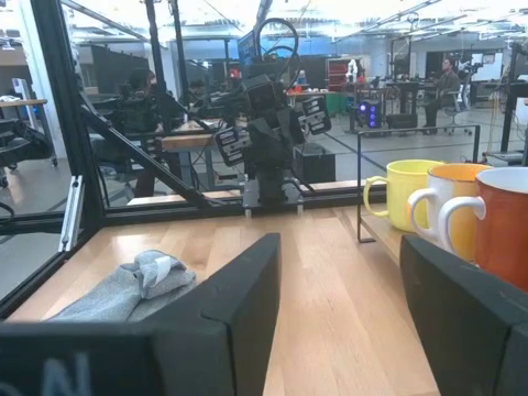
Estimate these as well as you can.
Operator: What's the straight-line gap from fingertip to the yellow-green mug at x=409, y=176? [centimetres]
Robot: roughly 39.1 centimetres
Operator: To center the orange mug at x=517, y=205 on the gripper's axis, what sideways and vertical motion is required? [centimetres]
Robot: In the gripper frame, pointing the fingers straight at the orange mug at x=517, y=205 calls for a shift of 17.5 centimetres to the right and 5.5 centimetres down.
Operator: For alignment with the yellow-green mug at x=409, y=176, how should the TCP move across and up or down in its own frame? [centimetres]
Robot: It's 13.6 centimetres to the right and 8.3 centimetres down in the gripper's frame.
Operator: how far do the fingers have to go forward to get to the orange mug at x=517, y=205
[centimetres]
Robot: It's 18.4 centimetres.
